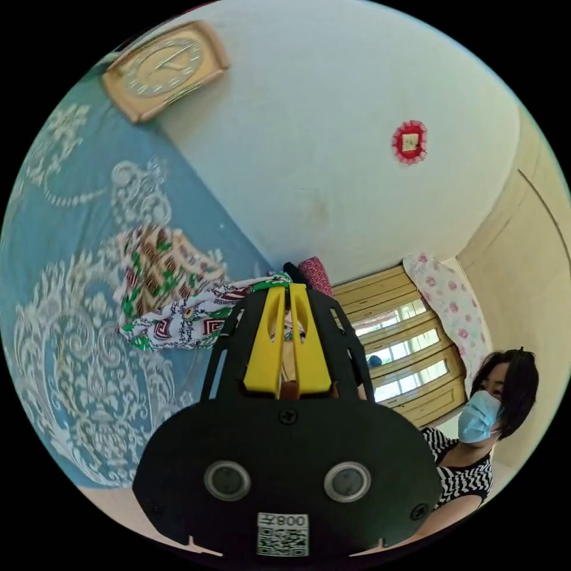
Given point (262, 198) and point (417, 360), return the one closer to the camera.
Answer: point (262, 198)
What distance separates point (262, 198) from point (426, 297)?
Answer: 1784 millimetres
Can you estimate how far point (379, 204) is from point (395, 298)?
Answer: 1064 millimetres
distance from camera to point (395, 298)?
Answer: 1552 millimetres
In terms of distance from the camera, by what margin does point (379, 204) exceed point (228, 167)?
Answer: 316 millimetres
